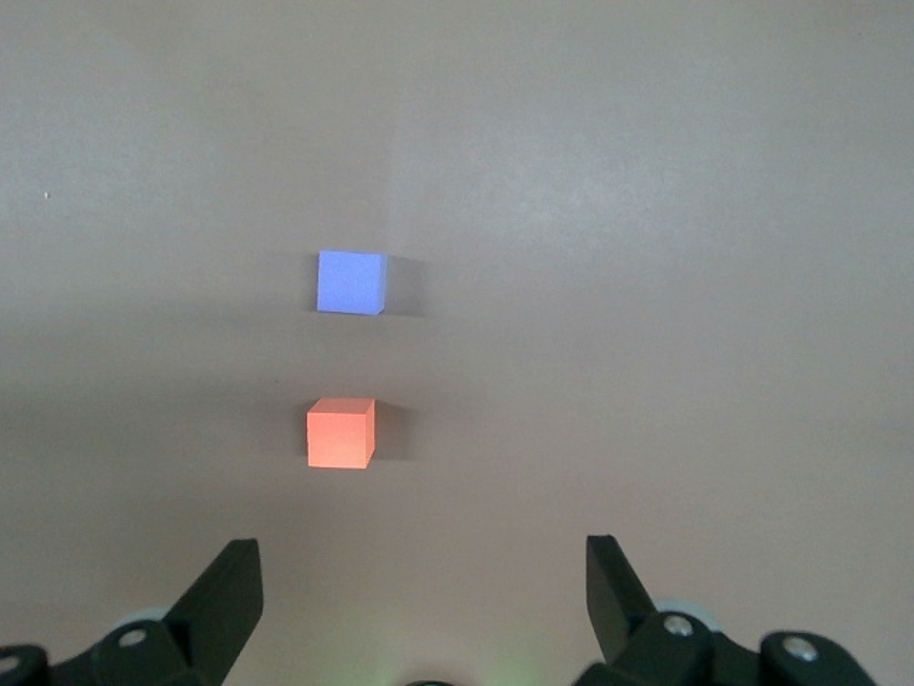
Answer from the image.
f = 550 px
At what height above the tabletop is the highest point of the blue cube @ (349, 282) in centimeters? 6.1 cm
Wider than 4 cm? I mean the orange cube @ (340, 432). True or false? true
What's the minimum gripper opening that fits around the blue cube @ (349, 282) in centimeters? 6.6 cm
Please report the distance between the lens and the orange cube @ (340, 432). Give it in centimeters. 58.2 cm
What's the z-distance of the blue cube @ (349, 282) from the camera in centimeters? 55.4 cm
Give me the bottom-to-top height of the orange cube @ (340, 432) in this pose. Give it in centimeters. 6.1 cm
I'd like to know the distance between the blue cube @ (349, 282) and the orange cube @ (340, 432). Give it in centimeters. 15.8 cm
